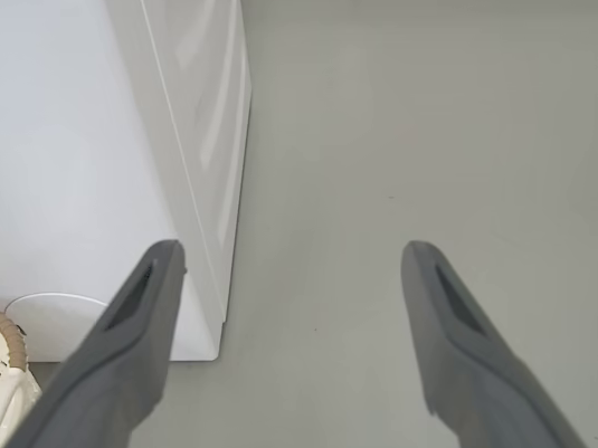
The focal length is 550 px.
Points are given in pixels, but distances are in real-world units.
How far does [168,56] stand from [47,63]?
0.090 m

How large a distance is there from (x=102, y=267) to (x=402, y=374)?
28.8 centimetres

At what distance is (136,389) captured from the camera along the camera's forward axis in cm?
8.0

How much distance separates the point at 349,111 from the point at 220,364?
0.423 m

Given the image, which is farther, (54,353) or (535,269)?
(535,269)

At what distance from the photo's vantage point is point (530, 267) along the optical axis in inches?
23.15

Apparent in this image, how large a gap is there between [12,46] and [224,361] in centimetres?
35.3

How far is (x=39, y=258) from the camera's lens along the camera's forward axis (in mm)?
382

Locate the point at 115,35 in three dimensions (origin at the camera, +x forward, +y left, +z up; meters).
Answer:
(0.261, 0.090, 0.092)

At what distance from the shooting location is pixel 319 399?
0.500 metres

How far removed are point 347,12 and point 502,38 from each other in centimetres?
27.4

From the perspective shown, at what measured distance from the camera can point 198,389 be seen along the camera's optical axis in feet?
1.678

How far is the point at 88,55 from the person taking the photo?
265 millimetres

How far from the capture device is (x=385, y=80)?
2.741 feet

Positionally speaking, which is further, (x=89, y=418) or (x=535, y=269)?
(x=535, y=269)

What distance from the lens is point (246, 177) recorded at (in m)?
0.702

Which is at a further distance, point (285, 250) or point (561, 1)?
point (561, 1)

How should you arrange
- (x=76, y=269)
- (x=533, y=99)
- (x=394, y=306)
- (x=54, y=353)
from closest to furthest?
1. (x=76, y=269)
2. (x=54, y=353)
3. (x=394, y=306)
4. (x=533, y=99)

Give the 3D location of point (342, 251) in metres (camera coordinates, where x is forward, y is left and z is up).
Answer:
(0.614, -0.047, -0.031)

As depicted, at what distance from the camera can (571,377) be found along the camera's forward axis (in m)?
0.503

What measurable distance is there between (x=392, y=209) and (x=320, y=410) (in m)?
0.261

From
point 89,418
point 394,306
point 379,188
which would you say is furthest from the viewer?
point 379,188

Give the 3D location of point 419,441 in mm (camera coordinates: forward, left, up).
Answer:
(471, -101, -185)
